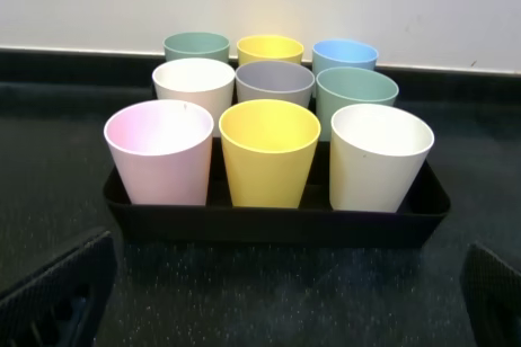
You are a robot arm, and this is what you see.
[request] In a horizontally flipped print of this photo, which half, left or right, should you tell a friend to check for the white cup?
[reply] Left.
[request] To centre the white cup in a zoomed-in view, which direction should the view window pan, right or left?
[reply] Right.
